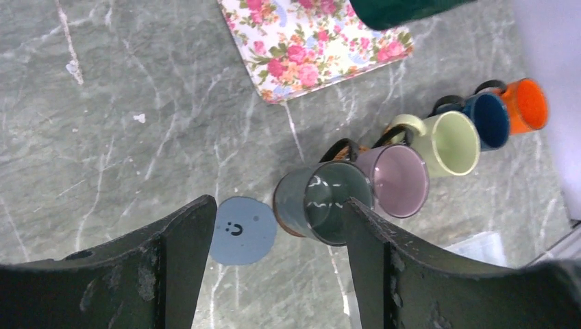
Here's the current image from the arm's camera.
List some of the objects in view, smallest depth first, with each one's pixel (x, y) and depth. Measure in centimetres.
blue gray round coaster: [245, 228], 36.5 cm
dark green mug: [344, 197], 37.4 cm
purple mug: [398, 175], 40.6 cm
floral tray: [289, 49], 41.1 cm
light green mug: [449, 144], 44.5 cm
dark blue mug: [488, 113], 47.5 cm
orange mug: [525, 102], 51.6 cm

